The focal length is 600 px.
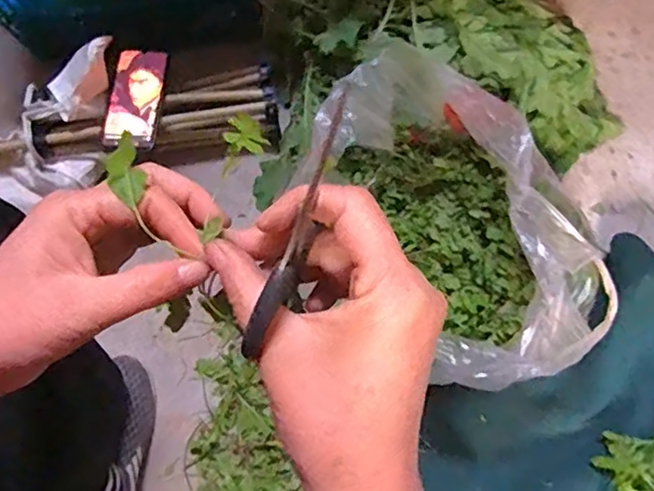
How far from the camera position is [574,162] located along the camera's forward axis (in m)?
0.896

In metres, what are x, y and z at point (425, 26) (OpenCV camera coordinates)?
(0.133, -0.297, 0.807)

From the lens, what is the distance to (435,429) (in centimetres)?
77.7

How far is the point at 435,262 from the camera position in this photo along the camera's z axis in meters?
0.731

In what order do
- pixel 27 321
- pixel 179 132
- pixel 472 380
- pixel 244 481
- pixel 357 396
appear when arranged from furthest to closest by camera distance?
pixel 179 132 → pixel 244 481 → pixel 472 380 → pixel 27 321 → pixel 357 396

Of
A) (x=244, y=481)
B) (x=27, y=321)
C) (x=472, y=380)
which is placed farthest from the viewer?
(x=244, y=481)

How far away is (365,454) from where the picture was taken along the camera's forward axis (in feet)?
0.721

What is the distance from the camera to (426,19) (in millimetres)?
810

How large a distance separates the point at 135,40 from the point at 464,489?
80.5 cm

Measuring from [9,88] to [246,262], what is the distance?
0.913m

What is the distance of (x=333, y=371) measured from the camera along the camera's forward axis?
0.222 meters

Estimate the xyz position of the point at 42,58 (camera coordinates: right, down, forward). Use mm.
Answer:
(-453, -297, 945)

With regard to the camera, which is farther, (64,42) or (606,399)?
(64,42)

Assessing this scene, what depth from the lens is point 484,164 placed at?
78.1cm

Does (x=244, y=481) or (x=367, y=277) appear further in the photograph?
(x=244, y=481)

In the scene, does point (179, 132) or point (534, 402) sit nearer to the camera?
point (534, 402)

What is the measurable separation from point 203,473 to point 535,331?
446 millimetres

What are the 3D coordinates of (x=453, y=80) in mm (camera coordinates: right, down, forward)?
(145, -190, 688)

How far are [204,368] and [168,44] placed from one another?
514mm

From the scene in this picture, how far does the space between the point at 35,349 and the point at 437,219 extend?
22.38 inches

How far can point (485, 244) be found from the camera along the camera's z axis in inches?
28.77

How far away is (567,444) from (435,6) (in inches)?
23.13

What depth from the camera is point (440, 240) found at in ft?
2.426
